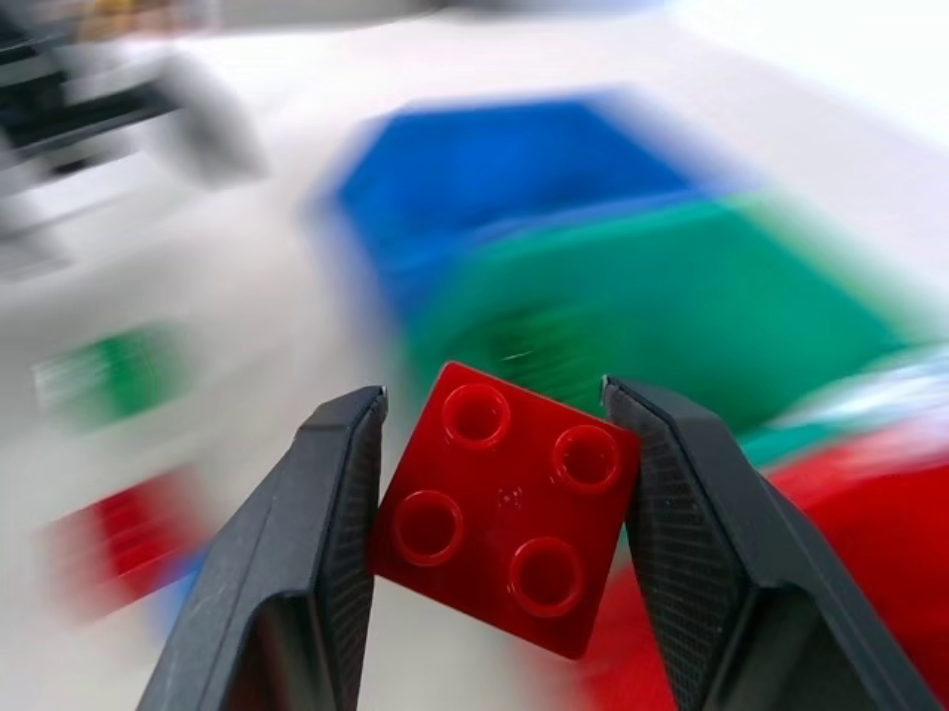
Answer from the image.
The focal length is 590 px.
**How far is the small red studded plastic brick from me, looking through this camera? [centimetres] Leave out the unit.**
8.1

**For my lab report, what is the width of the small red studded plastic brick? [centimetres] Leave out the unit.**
3.2

